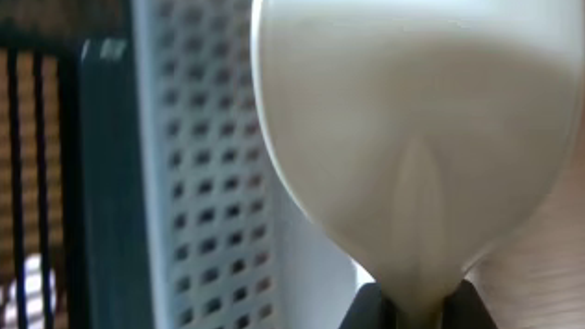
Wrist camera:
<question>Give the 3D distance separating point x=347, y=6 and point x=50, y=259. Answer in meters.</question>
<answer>0.321 m</answer>
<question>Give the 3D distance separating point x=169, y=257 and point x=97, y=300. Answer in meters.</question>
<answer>0.137 m</answer>
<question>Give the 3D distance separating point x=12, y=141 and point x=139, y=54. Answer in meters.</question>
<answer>0.125 m</answer>
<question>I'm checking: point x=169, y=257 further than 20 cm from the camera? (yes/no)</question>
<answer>yes</answer>
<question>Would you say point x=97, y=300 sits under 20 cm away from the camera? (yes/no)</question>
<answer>no</answer>
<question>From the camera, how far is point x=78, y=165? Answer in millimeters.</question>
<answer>380 mm</answer>
